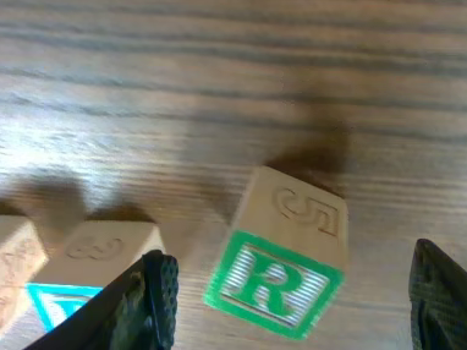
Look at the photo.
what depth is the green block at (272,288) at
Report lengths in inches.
Roughly 4.1 inches
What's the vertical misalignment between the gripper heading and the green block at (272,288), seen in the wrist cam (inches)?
0.4 inches down
